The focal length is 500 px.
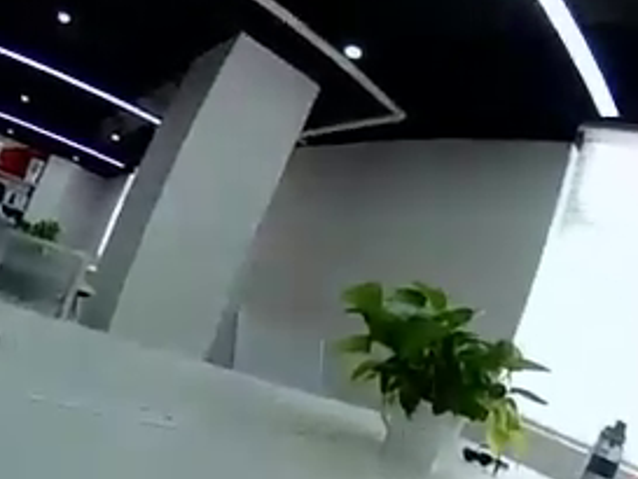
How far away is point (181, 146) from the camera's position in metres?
2.85

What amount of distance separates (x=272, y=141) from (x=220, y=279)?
3.148 feet

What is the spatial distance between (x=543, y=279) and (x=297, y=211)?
7.437ft

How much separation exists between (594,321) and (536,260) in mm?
474

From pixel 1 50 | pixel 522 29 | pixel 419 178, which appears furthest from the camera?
pixel 1 50

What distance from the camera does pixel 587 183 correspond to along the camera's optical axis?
2.54 metres

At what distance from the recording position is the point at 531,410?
2.24m

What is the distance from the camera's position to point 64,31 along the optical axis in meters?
3.94

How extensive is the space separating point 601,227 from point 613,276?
29.5cm

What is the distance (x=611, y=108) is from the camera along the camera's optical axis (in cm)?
216.2

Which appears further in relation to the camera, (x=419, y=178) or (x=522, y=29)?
(x=419, y=178)

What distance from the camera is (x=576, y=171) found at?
261.6 centimetres

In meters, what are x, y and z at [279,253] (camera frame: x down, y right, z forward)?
(0.117, -0.333, 4.167)

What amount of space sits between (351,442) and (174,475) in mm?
565

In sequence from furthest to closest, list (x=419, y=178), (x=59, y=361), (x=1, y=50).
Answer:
(x=1, y=50), (x=419, y=178), (x=59, y=361)

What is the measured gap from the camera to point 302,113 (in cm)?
333.2

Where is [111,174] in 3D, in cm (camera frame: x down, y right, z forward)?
(-86.1, -237.6, 538.4)

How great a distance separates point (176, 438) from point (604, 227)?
8.296ft

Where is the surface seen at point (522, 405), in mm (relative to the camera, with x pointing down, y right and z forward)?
(807, 1061, 2288)

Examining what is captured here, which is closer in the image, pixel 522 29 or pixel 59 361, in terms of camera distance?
pixel 59 361

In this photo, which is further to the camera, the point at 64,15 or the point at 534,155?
the point at 64,15

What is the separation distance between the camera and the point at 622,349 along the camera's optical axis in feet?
6.67

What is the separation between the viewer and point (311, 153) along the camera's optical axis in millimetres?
4455
